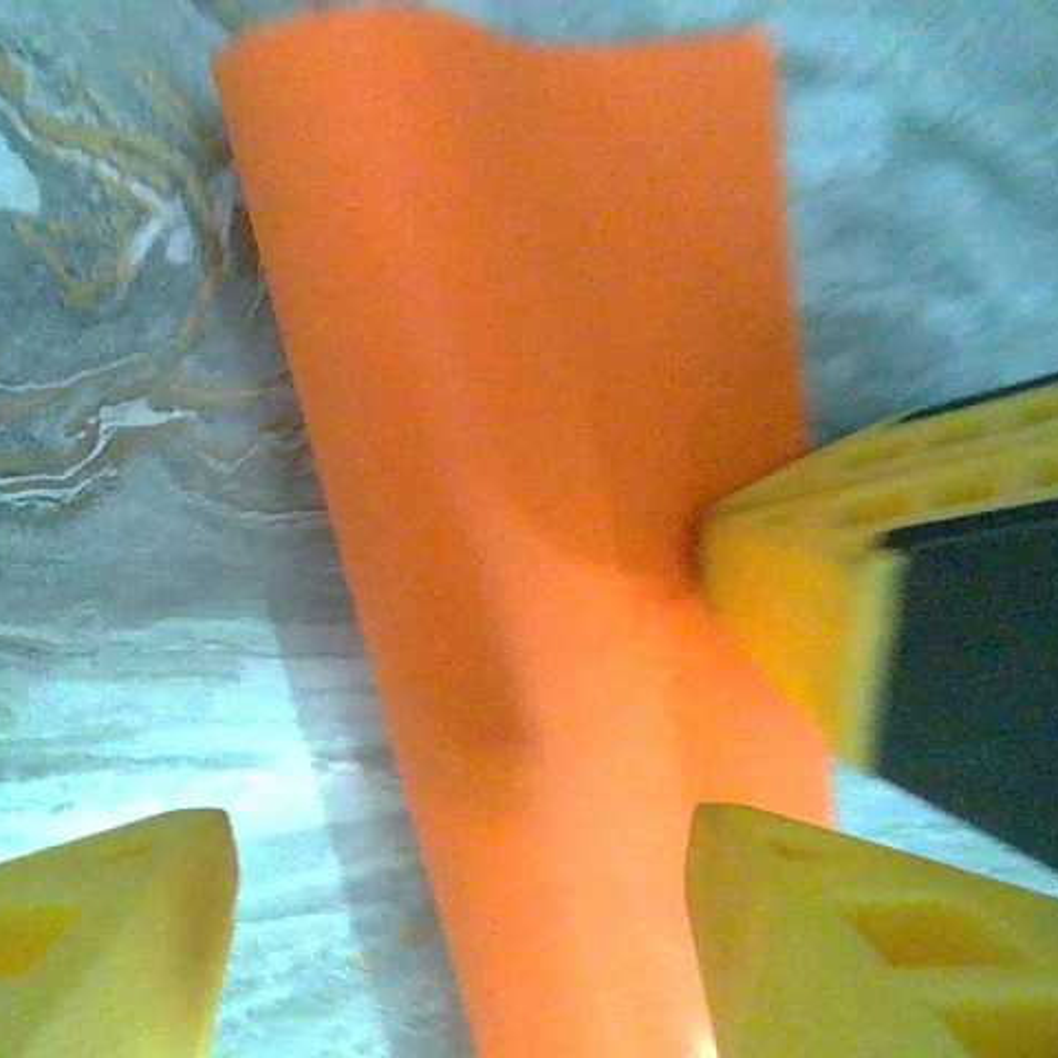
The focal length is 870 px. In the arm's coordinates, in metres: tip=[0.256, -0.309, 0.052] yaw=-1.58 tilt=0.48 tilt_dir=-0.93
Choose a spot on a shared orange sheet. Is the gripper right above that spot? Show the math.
Shared orange sheet: pixel (525, 241)
Spot straight below the gripper: (356, 727)
Gap right in the image ≈ 0.022 m
Gap up in the image ≈ 0.069 m
Image right, in the arm's axes = (cos(yaw), sin(yaw)) = (cos(-1.58), sin(-1.58)) = (-0.009, -1.000)
Image up, in the arm's axes = (-sin(yaw), cos(yaw)) = (1.000, -0.009)
Move = gap right × image right + gap up × image up = 0.022 × (-0.009, -1.000) + 0.069 × (1.000, -0.009) = (0.069, -0.023) m
Target = tip + move = (0.256, -0.309) + (0.069, -0.023) = (0.325, -0.332) m
Length of the move = √(0.069² + (-0.023)²) = 0.073 m
Lined up (within 0.02 m)? 0.073 ≥ 0.02, so no
